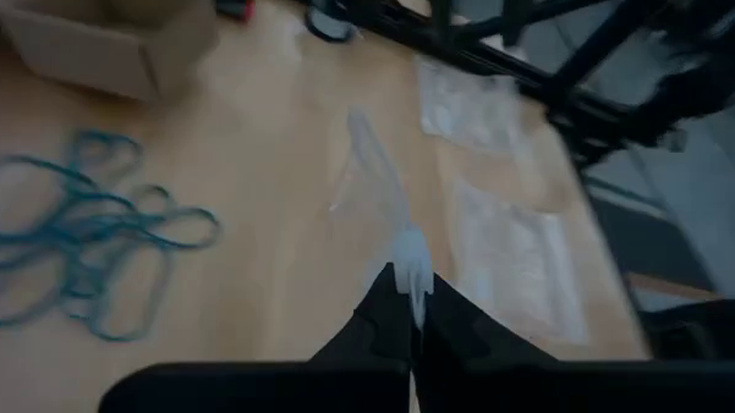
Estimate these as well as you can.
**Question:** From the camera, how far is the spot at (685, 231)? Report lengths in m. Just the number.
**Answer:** 2.220

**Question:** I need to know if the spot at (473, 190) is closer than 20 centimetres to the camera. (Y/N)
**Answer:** N

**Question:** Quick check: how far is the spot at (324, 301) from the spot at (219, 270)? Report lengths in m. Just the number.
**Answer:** 0.080

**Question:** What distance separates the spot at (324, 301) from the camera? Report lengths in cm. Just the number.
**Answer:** 30.4

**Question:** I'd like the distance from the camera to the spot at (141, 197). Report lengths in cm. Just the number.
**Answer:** 29.2

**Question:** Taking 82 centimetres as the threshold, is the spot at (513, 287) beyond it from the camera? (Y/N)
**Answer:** N

